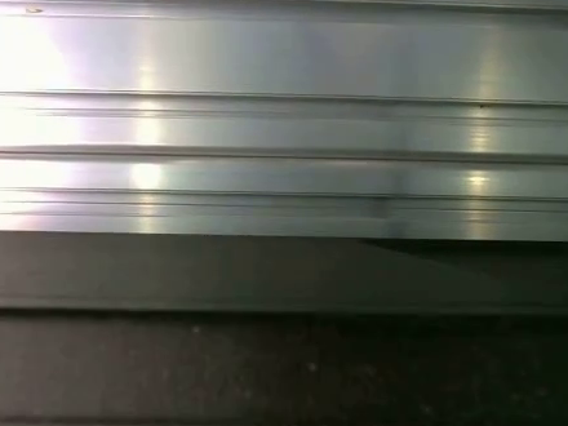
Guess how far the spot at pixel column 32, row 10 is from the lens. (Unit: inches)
8.4
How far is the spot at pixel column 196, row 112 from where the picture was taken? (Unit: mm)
219
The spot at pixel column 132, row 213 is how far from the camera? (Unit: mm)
237
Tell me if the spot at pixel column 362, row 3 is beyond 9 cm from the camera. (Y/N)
Y.
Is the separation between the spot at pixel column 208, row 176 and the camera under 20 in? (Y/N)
Y.
